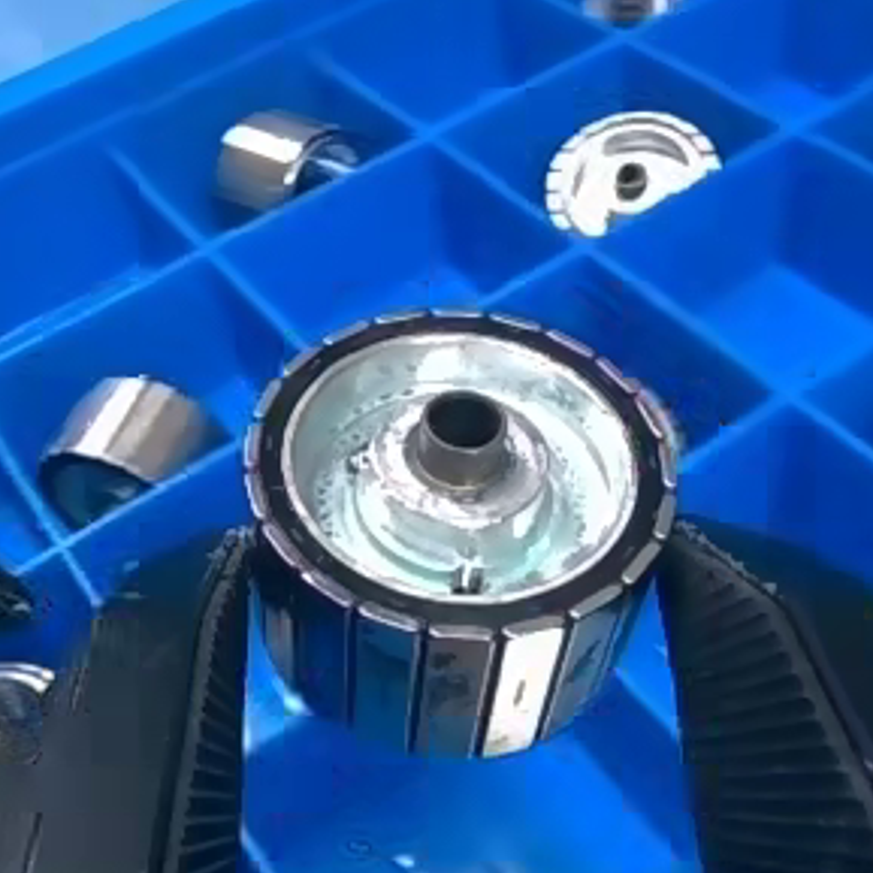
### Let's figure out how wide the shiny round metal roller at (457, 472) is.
3.3 cm

